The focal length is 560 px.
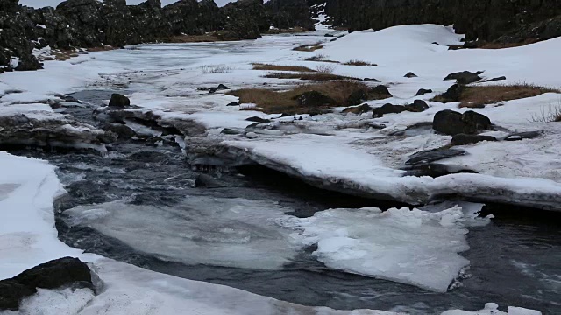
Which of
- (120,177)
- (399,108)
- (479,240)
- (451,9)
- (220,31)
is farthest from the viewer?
(220,31)

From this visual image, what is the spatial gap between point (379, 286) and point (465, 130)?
672 cm

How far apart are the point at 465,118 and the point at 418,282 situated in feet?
22.2

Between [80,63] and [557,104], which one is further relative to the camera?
[80,63]

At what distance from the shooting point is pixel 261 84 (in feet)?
77.9

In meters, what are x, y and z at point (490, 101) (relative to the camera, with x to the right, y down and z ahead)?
(5.90, -1.57, 15.62)

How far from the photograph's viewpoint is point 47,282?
5566mm

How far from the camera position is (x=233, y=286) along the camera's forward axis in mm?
6648

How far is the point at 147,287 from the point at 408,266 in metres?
3.22

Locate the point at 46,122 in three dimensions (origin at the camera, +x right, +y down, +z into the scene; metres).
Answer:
(-5.98, -0.91, 14.23)

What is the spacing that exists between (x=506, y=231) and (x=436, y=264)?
1.82 metres

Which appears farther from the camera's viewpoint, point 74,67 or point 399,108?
point 74,67

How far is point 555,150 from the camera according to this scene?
1016 cm

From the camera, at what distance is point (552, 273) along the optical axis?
22.4 ft

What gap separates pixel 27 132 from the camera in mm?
13867

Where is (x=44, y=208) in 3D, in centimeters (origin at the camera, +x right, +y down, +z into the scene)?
(-369, 80, 869)

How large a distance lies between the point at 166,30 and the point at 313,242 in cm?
6281

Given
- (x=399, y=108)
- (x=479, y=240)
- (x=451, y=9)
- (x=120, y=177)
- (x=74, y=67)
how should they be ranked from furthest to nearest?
(x=451, y=9), (x=74, y=67), (x=399, y=108), (x=120, y=177), (x=479, y=240)

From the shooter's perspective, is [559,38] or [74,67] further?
[74,67]

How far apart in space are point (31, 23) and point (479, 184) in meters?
39.7

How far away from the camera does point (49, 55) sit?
37438mm

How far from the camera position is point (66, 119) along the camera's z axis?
14.8 meters

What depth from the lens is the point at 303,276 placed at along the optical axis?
6953mm
